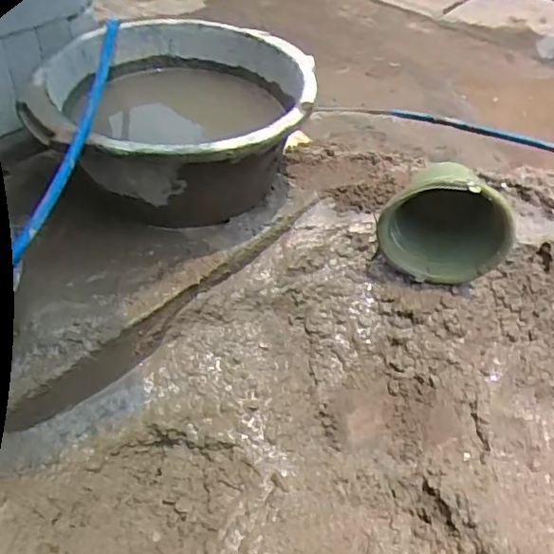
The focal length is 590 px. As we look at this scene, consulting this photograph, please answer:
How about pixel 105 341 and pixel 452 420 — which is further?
pixel 452 420

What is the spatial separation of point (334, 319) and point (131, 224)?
1.502ft

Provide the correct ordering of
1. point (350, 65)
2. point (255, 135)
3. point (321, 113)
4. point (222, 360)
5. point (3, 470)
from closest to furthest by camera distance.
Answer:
1. point (3, 470)
2. point (255, 135)
3. point (222, 360)
4. point (321, 113)
5. point (350, 65)

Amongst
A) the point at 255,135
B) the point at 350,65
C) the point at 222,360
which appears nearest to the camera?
the point at 255,135

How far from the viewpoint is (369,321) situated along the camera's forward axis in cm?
123.6

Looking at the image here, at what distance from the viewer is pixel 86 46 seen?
3.875ft

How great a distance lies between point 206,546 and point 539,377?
2.500 ft

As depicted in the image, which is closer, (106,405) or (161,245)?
(106,405)

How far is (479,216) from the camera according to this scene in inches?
44.62

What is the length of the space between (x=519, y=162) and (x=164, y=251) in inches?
46.07

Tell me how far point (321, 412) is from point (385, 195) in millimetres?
518

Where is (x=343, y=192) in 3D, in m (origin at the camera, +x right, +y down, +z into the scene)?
(0.152, -0.193, 1.328)

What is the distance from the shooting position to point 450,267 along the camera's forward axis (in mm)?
1228

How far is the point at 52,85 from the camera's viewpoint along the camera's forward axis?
115.6cm

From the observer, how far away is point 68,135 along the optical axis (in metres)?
0.96

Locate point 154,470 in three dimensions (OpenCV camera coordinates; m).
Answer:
(-0.218, 0.343, 1.039)

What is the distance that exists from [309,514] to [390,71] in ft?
5.32

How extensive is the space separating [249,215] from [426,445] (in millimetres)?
575

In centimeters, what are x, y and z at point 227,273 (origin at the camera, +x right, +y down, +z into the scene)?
(-9.9, -0.7, 116.1)

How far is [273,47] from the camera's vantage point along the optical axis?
1263 mm

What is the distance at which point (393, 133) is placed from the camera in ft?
5.86

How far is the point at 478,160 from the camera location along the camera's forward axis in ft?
5.75

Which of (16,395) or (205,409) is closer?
(16,395)
